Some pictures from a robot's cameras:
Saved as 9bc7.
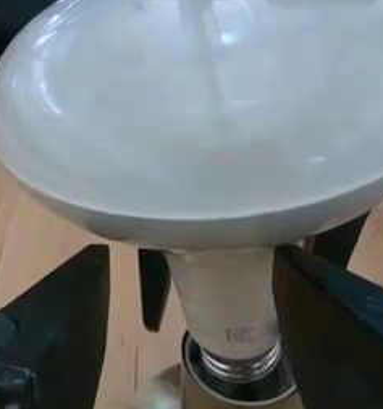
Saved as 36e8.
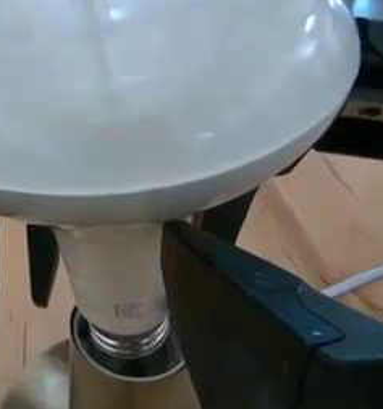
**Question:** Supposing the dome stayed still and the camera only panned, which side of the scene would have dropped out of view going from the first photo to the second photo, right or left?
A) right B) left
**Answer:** B)

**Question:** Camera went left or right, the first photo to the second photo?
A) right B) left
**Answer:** A)

